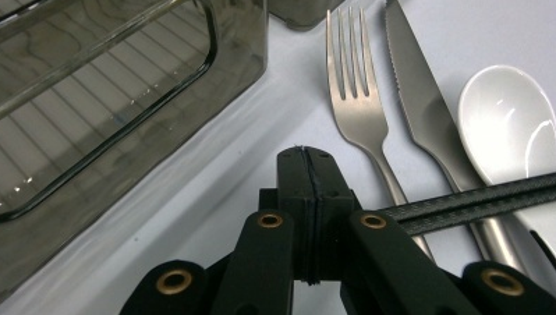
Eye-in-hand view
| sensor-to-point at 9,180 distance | 12.1 centimeters |
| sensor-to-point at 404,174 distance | 13.0 centimeters |
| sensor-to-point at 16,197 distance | 11.8 centimeters |
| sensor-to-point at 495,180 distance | 11.7 centimeters |
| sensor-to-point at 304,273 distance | 7.6 centimeters |
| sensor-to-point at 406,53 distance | 15.2 centimeters |
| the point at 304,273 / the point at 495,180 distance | 9.0 centimeters |
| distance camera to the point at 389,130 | 13.9 centimeters |
